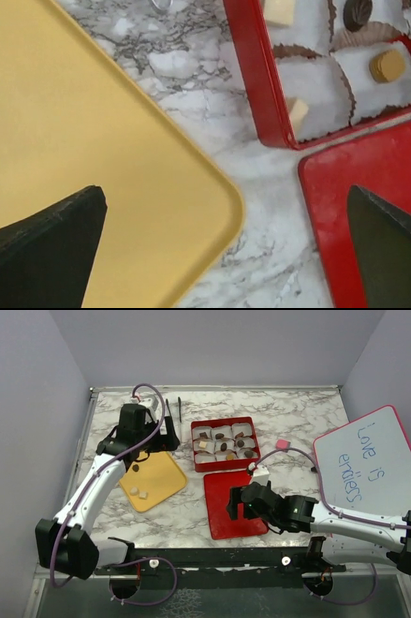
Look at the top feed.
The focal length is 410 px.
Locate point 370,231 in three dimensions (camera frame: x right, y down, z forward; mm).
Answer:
(49, 23, 117)

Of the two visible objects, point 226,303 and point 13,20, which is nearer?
point 13,20

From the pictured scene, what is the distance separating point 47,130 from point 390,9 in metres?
0.31

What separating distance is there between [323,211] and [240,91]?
5.28 inches

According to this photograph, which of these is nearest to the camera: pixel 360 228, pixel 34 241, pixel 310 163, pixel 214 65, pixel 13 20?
pixel 34 241

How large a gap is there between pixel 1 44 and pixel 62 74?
4.5 cm

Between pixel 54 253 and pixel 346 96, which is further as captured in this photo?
pixel 346 96

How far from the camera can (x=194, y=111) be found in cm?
33.7

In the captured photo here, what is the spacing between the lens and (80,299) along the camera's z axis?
0.13 metres

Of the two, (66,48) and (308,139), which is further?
(308,139)

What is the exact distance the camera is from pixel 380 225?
109mm

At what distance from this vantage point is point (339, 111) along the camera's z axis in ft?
1.17

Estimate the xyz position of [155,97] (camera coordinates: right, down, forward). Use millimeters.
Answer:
(-39, -45, 330)

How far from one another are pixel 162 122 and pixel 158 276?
0.409 ft

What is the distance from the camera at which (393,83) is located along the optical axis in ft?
1.23

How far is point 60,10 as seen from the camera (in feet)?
0.97

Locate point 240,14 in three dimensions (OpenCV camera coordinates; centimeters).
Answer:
(2.7, -10.8, 30.8)

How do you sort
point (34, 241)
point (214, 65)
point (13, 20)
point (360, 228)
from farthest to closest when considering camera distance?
point (214, 65) > point (13, 20) > point (360, 228) > point (34, 241)

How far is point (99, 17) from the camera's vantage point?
0.32 meters

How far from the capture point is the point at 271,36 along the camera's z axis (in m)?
0.33

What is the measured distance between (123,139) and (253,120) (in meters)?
0.11

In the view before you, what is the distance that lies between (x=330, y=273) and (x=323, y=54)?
0.20 meters

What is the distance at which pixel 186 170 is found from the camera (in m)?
0.34
